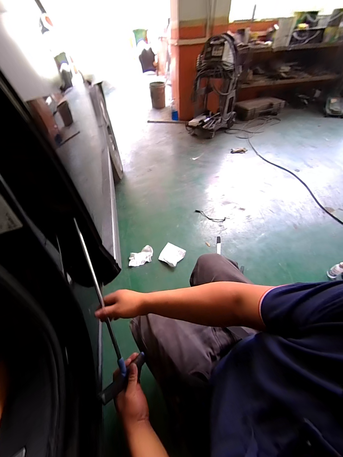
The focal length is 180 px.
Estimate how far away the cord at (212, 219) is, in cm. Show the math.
Opposite edges: (195, 210), (228, 218)
Actual span ≈ 27.1 cm
Apparent span = √((228 − 195)² + (218 − 210)²) = 34 px
Distance from the camera = focal length × actual span ÷ apparent span = 180 × 27.1 ÷ 34 = 143.5 cm
